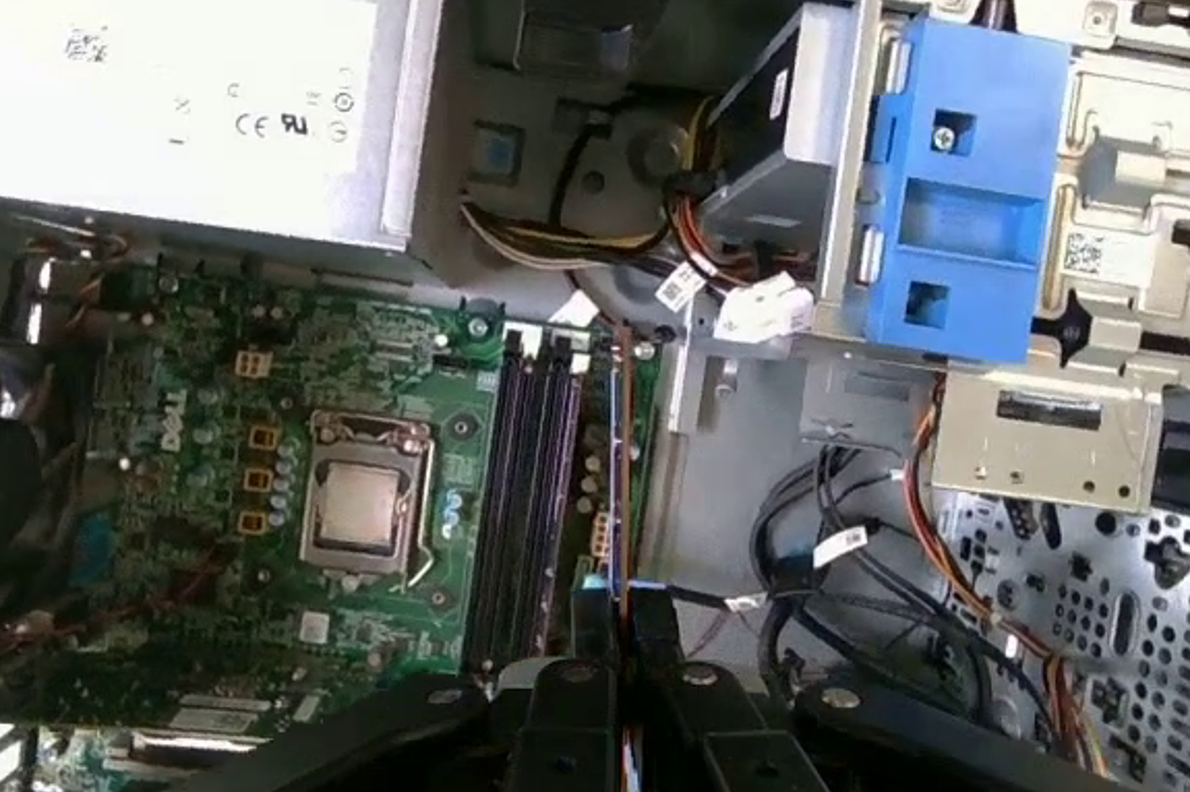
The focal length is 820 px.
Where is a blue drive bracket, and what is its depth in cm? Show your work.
Pixel: (961, 151)
Edges: (934, 351), (982, 28)
Apparent span = sqrt((982 - 934)^2 + (351 - 28)^2) = 327 px
True span ≈ 8.1 cm
Distance = focal length * true span / apparent span = 820 * 8.1 / 327 = 20.3 cm
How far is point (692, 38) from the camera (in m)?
0.271
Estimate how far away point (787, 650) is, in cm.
35.3
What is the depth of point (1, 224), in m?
0.262
